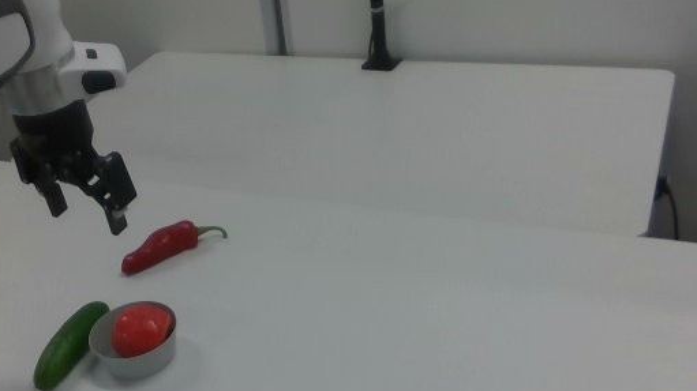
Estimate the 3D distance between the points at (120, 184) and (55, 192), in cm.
12.2
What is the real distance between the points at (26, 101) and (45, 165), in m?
0.11
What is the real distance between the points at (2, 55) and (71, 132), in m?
0.14
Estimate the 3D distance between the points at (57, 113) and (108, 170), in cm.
7.8
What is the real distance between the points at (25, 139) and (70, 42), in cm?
11.3
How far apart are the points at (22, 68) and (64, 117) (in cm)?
7.1
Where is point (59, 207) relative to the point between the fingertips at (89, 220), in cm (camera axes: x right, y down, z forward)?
-3.9, -1.5, 1.5
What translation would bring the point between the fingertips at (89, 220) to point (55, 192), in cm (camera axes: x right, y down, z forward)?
-4.1, -3.2, 0.3
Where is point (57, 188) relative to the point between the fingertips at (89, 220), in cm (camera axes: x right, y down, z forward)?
-3.8, -3.7, 0.5
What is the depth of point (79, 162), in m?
0.89
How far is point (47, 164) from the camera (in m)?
0.90
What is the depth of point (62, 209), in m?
0.99
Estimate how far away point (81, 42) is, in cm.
86.3
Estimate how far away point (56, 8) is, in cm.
79.6
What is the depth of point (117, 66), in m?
0.83
